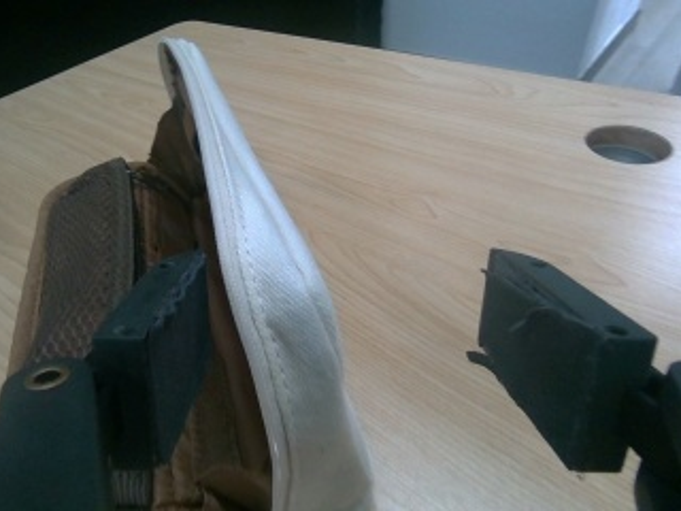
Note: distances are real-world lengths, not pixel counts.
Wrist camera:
Work out how far point (301, 399) is from point (650, 418).
=> 0.059 m
Distance between point (669, 30) and point (396, 43) please
=> 1.129 m
What's the depth of point (81, 260) in this frame?
=> 0.191 m
